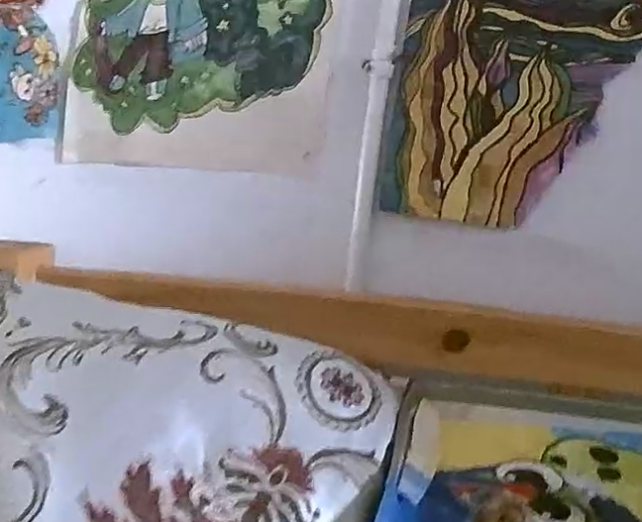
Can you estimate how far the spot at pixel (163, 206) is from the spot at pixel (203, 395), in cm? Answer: The spot at pixel (203, 395) and the spot at pixel (163, 206) sit about 27.2 centimetres from each other.
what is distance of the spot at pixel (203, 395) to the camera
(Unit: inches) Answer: The camera is separated from the spot at pixel (203, 395) by 18.0 inches.
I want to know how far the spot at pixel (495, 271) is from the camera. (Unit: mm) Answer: From the lens, the spot at pixel (495, 271) is about 635 millimetres away.
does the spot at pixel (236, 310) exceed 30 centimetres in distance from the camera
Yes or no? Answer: yes
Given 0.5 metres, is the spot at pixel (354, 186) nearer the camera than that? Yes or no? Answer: no
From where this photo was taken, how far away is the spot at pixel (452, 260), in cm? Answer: From the lens, the spot at pixel (452, 260) is about 64.1 centimetres away.
